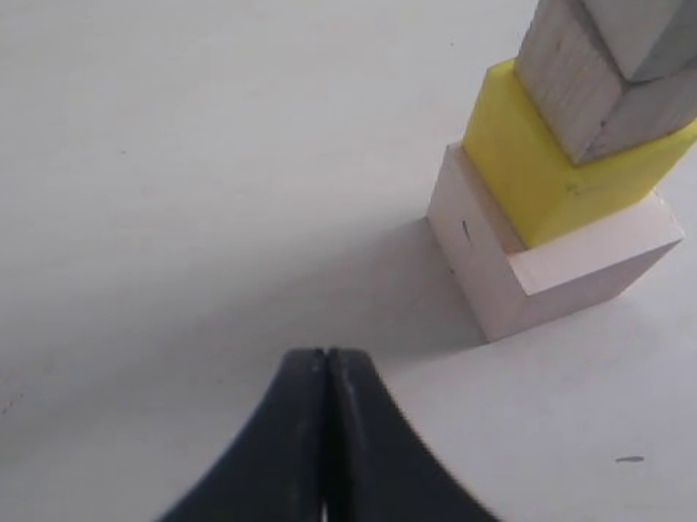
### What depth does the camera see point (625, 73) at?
223 millimetres

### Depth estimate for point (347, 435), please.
91 millimetres

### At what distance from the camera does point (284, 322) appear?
386 millimetres

